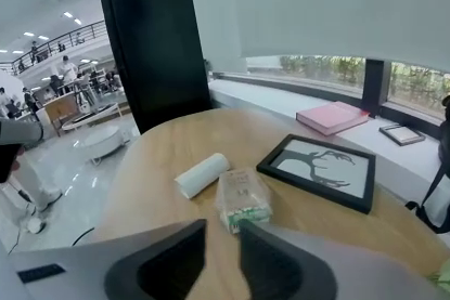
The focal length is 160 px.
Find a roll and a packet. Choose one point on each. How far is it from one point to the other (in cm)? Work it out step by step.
Roll: at (201, 174), depth ≈ 29.2 cm
Packet: at (242, 198), depth ≈ 22.3 cm
Difference across the image ≈ 6.9 cm
Depth difference = 29.2 - 22.3 = 6.9 cm
Distance = √(difference across the image² + depth difference²) = √(6.9² + 6.9²) = 9.8 cm
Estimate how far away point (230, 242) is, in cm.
20.1
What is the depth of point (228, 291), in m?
0.145
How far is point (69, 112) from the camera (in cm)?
274.5
